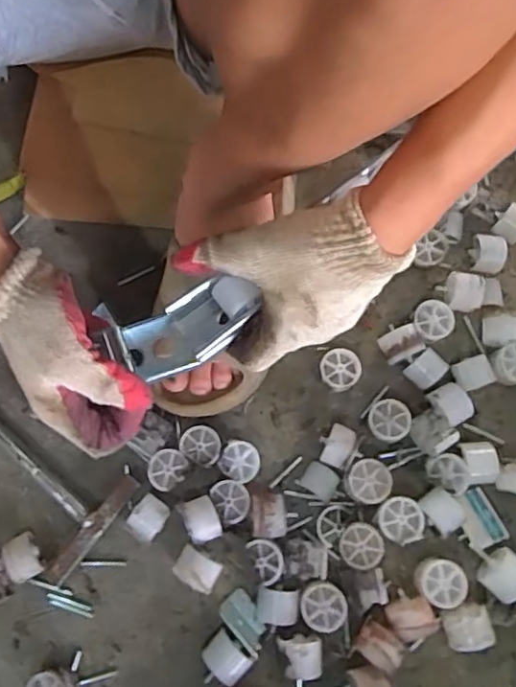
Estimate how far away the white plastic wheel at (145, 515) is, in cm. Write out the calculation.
Endpoints: (163, 501), (132, 534)
Actual size ≈ 3.7 cm
Size in pixels = √((163 - 132)² + (534 - 501)²) = 45 px
Focal length ≈ 580 px
Depth = focal length × actual size / size in pixels = 580 × 3.7 / 45 = 47.7 cm
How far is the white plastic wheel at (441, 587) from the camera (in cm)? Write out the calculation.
Endpoints: (414, 583), (469, 583)
Actual size ≈ 4.4 cm
Size in pixels = 469 - 414 = 55 px
Depth = focal length × actual size / size in pixels = 580 × 4.4 / 55 = 46.4 cm
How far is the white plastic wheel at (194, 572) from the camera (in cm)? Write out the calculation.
Endpoints: (176, 559), (216, 582)
Actual size ≈ 3.7 cm
Size in pixels = √((216 - 176)² + (582 - 559)²) = 46 px
Depth = focal length × actual size / size in pixels = 580 × 3.7 / 46 = 46.7 cm
